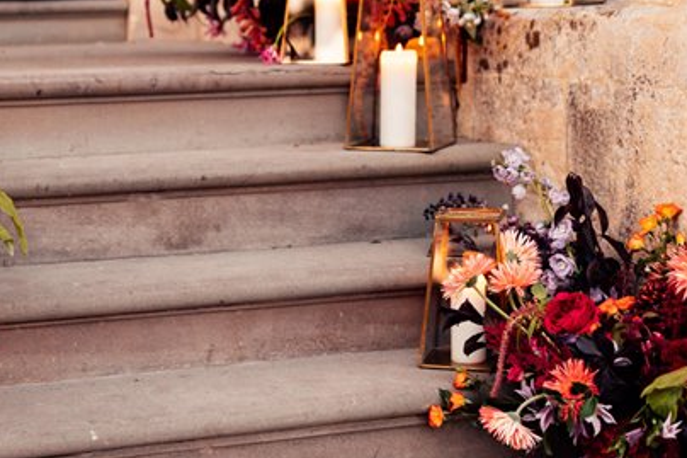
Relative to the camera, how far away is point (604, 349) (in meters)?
2.87

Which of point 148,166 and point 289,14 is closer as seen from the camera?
point 148,166

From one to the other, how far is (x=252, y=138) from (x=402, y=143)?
0.41 meters

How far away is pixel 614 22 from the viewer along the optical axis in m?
3.33

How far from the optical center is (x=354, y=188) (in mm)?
3681

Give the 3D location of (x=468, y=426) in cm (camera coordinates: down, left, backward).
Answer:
(39, -24, -307)

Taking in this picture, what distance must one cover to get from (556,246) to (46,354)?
1.03 metres

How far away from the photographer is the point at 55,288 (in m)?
3.11

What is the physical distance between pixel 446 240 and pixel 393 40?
0.79 m

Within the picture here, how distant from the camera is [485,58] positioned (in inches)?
154

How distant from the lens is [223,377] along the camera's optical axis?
3.11m

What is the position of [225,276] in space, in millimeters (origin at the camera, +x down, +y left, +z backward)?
(101, 250, -3248)

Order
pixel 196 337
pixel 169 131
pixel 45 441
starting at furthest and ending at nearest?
1. pixel 169 131
2. pixel 196 337
3. pixel 45 441

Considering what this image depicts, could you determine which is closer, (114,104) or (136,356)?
(136,356)

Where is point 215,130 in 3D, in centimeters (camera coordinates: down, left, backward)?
(-25, 33, -390)

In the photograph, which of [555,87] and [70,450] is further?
[555,87]

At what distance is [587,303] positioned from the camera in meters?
2.88

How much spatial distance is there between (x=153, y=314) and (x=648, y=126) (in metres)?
1.08

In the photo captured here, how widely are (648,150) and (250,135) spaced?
3.71 ft

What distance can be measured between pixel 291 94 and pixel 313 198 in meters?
0.46

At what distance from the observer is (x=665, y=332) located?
9.45 feet

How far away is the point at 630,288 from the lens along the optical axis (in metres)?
2.94

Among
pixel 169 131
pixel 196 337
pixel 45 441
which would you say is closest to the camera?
pixel 45 441
